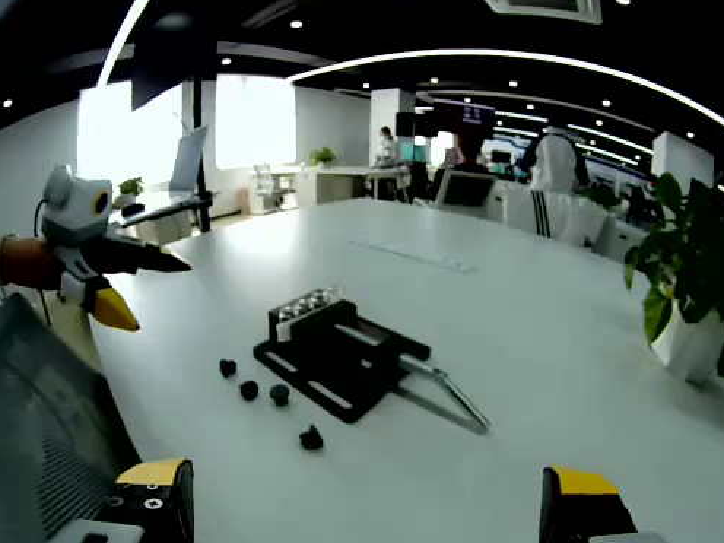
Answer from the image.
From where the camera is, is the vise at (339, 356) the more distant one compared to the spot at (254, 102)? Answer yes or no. No.
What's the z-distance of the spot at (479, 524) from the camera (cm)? 14.6 cm.
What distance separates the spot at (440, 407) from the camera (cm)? 25.6 cm.
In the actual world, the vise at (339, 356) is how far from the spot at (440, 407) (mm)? 111 mm.
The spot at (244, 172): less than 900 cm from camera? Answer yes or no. Yes.
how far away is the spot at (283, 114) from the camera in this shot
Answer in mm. 4988 mm.
